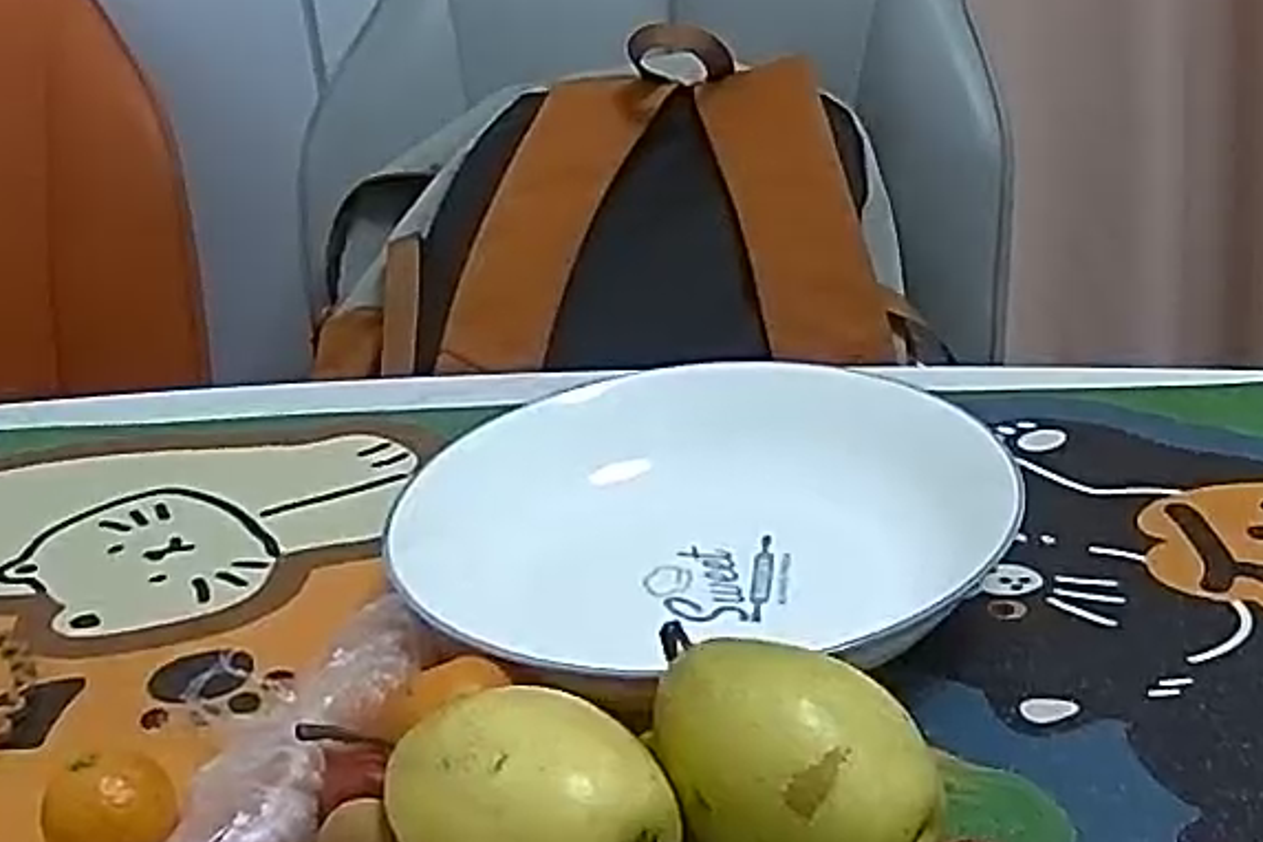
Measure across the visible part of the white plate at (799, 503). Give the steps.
True span ≈ 20.5 cm
Edge pixels: (383, 544), (1019, 497)
Span in pixels = sqrt((1019 - 383)^2 + (544 - 497)^2) = 638 px
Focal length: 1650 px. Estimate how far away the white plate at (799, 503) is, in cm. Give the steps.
Depth = focal length * true span / span in pixels = 1650 * 20.5 / 638 = 53.0 cm
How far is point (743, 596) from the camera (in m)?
0.542
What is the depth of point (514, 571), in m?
0.552
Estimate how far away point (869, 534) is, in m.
0.559
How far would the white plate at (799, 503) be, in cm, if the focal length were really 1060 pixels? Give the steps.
Depth = focal length * true span / span in pixels = 1060 * 20.5 / 638 = 34.1 cm
